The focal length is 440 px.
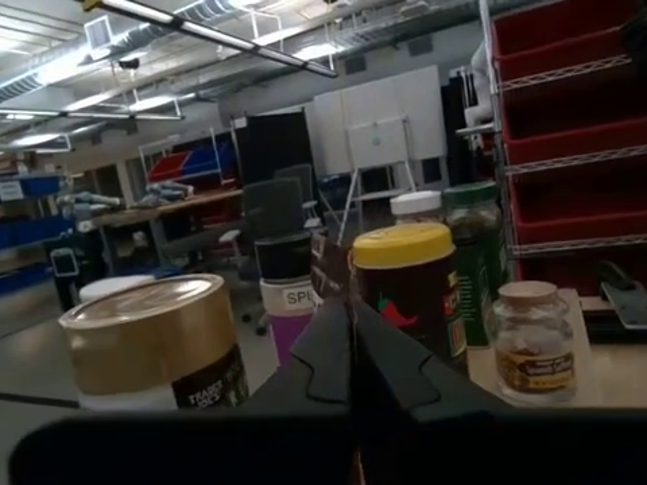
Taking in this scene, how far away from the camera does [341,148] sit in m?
5.380

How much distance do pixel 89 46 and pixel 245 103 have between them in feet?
6.421

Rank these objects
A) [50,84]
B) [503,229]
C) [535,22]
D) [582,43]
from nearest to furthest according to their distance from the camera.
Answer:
[503,229]
[582,43]
[535,22]
[50,84]

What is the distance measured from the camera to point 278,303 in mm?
238

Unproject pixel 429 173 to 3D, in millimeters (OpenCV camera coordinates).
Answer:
(1242, -817, 5184)

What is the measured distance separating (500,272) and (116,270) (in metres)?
3.872

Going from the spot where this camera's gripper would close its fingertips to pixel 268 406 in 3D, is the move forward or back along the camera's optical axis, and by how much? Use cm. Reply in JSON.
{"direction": "back", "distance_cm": 5.1}

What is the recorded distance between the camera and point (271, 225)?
3.506 metres

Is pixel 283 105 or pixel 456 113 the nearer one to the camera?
pixel 456 113

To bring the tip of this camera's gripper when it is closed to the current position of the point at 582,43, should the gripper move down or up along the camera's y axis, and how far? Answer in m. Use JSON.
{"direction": "up", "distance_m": 0.752}

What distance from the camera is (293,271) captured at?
9.22 inches

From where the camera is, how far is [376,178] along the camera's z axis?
5.363m

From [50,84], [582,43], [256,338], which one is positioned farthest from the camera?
[50,84]

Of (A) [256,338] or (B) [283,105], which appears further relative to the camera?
(B) [283,105]

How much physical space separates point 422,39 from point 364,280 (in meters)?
5.975

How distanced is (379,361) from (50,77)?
6.059 m

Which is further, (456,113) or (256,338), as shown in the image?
(456,113)

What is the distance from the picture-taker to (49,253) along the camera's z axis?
3.952 metres

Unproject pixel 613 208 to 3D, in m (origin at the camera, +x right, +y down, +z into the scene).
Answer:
(1.138, -0.135, 1.726)

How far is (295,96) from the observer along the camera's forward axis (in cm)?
569.5

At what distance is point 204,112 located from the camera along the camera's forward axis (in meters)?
5.920

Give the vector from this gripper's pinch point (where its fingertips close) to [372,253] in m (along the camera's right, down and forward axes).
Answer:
(0.015, -0.015, 0.094)

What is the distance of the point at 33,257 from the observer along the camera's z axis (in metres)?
5.223

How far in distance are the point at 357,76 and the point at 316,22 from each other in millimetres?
833

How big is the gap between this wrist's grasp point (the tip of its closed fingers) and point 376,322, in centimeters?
1.8

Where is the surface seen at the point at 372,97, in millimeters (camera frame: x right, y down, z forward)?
(580, -1722, 5213)

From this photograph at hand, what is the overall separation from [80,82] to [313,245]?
6492 mm
